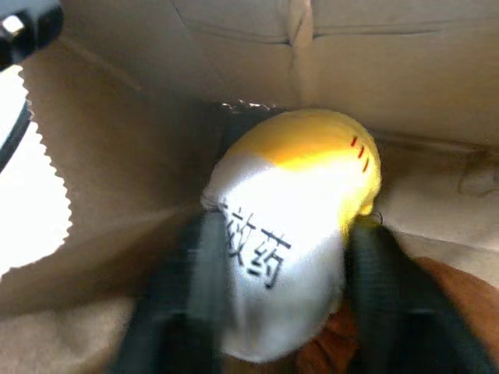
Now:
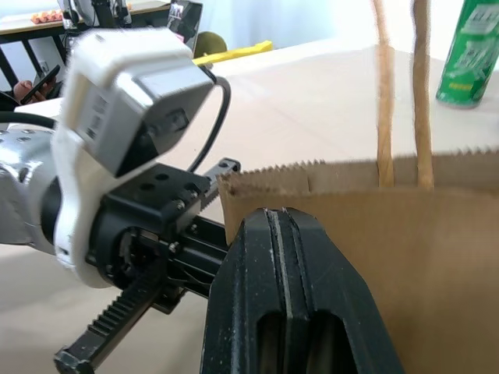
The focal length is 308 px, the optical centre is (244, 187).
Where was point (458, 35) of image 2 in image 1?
out of view
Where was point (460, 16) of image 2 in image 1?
out of view
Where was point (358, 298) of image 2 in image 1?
on the gripper
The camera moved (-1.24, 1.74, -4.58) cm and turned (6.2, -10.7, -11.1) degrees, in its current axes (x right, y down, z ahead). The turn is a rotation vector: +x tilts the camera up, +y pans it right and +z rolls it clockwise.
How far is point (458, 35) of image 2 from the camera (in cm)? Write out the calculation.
In image 1: out of view, so can't triangulate
Depth ≈ 41.3 cm
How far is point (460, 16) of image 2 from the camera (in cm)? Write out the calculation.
In image 1: out of view, so can't triangulate
Depth ≈ 40.5 cm
